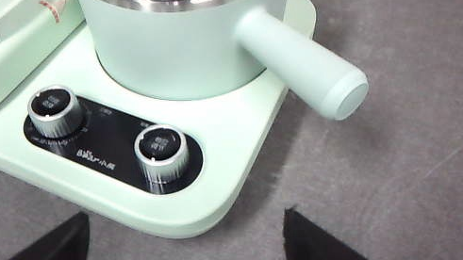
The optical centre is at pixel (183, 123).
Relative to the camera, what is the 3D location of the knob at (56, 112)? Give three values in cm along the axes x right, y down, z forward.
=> (-8.6, -0.7, 28.6)
